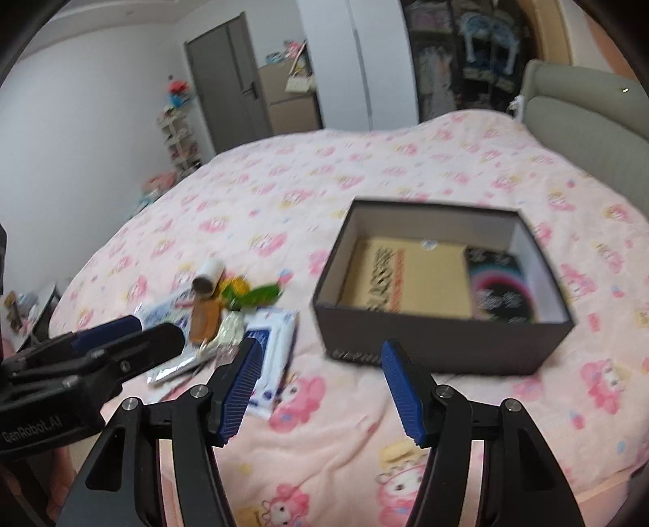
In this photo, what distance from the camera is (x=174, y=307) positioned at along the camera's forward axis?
15.53 inches

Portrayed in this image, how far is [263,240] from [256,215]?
13.9 cm

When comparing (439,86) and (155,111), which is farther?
(155,111)

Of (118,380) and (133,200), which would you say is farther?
(133,200)

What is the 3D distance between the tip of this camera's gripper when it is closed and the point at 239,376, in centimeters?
5.3

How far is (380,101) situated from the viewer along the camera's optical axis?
5.078 ft

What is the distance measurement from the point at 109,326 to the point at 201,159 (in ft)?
9.894

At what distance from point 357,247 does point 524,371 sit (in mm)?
328

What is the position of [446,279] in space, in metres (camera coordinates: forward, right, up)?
(0.340, 0.187, -0.002)

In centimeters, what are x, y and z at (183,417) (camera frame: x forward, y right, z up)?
(6.0, -4.2, -4.3)

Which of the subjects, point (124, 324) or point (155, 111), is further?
point (155, 111)

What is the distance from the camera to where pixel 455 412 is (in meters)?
0.063

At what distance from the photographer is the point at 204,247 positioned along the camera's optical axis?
0.549 metres

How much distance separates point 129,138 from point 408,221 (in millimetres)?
2557

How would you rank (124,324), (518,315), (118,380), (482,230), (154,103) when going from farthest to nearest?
(154,103), (482,230), (518,315), (124,324), (118,380)

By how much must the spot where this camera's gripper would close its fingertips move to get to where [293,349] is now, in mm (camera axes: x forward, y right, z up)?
(197, -38, -60)

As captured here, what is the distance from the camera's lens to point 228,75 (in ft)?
6.365

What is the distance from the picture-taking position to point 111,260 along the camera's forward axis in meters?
0.611

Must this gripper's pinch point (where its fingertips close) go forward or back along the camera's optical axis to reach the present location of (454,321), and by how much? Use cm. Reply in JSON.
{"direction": "forward", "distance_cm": 7.3}

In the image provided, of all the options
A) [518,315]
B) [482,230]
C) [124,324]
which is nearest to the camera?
[124,324]

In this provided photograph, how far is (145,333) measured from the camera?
0.100 metres

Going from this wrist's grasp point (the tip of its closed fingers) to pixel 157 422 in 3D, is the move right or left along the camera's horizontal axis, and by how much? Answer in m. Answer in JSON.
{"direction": "left", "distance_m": 0.055}

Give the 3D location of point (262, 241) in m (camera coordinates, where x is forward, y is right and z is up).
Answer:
(0.532, -0.127, 0.080)

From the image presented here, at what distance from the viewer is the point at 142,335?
98 mm

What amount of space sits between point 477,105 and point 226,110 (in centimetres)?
256.7

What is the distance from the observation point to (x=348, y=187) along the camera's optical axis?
2.131 ft

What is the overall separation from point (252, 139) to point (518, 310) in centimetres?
297.3
